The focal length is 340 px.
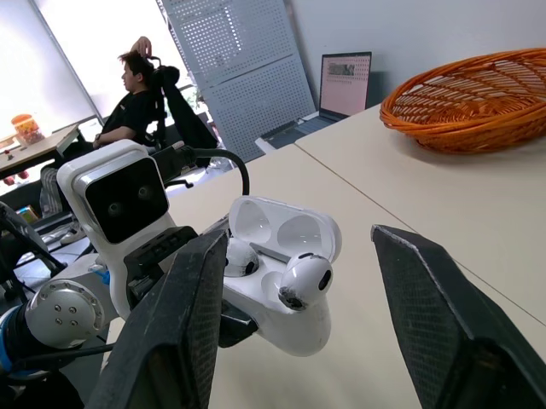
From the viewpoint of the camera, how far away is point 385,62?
951 mm

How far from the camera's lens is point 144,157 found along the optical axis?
0.615 ft

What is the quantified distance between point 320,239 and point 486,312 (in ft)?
0.256

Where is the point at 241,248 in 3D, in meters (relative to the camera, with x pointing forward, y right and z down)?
(0.160, -0.016, 0.021)

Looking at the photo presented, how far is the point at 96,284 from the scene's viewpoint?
27.6 centimetres

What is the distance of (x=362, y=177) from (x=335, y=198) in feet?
0.210

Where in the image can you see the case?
[287, 319]

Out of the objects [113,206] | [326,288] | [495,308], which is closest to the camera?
[495,308]

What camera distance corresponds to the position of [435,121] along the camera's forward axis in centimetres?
59.9

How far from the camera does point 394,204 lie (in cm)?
45.9

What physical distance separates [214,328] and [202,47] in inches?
58.36

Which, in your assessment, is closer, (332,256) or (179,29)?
(332,256)

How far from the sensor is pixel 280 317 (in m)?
0.133

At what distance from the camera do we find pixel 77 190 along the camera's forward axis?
0.177 m

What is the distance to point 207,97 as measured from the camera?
1449 millimetres

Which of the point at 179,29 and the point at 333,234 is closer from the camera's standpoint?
the point at 333,234

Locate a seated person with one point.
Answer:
[136, 95]

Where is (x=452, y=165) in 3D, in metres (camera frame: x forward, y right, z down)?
(0.487, 0.261, -0.057)

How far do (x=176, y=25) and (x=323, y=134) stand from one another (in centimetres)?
93.7
